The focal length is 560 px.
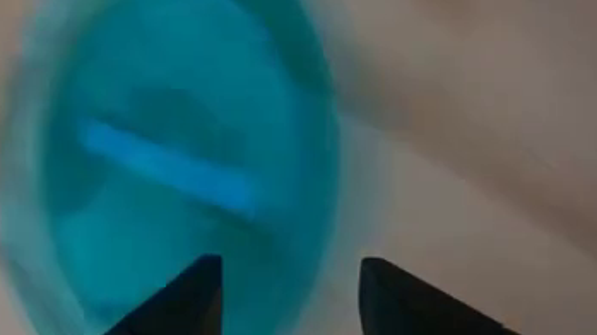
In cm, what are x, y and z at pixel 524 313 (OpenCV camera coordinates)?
(5.0, 3.3, 12.6)

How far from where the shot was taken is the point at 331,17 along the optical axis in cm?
15.9

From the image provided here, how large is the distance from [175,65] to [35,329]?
0.13 meters

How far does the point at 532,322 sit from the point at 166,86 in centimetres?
13.4

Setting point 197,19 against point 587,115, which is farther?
point 197,19

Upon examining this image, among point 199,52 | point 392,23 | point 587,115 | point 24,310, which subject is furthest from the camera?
point 24,310

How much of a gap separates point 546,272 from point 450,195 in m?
0.03

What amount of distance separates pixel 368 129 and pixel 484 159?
3.1 centimetres

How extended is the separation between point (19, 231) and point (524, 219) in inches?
8.05

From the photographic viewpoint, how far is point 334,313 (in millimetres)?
151

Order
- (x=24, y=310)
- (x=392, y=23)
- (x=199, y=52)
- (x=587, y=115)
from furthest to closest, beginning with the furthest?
(x=24, y=310)
(x=199, y=52)
(x=392, y=23)
(x=587, y=115)

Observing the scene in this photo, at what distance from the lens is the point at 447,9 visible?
5.57 inches

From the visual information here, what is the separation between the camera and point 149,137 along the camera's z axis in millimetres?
194

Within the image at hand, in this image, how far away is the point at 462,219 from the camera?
0.14 m

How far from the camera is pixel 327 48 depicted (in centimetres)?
15.9

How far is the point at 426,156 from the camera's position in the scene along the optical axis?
0.463ft

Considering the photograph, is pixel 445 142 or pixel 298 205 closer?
pixel 445 142

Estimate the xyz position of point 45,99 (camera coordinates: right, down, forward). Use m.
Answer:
(-0.109, -0.029, 0.231)

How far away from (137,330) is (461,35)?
0.11 meters

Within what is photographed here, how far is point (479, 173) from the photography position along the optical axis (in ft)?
0.44

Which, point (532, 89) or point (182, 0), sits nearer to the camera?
point (532, 89)

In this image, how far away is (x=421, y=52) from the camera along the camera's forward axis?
14.4 cm

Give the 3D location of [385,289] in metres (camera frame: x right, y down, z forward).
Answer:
(0.014, 0.020, 0.091)
